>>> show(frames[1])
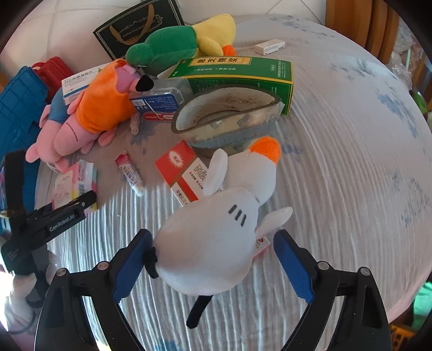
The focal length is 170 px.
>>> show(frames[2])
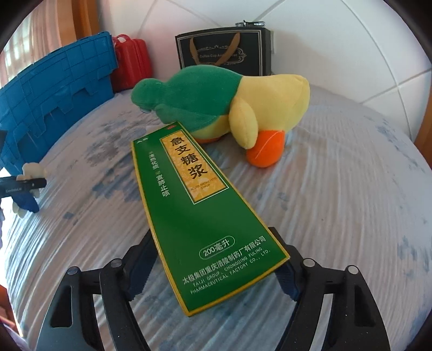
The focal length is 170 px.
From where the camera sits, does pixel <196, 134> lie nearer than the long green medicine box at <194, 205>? no
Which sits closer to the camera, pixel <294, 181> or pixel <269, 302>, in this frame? pixel <269, 302>
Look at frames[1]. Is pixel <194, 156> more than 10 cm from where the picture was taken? yes
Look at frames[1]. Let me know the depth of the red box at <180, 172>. roughly 16.0 cm
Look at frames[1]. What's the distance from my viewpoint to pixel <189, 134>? roughly 14.8 cm
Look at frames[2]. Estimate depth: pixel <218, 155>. roughly 19.8 cm
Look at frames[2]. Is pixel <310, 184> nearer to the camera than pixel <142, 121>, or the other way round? pixel <310, 184>
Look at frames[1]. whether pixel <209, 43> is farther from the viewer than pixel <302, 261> yes
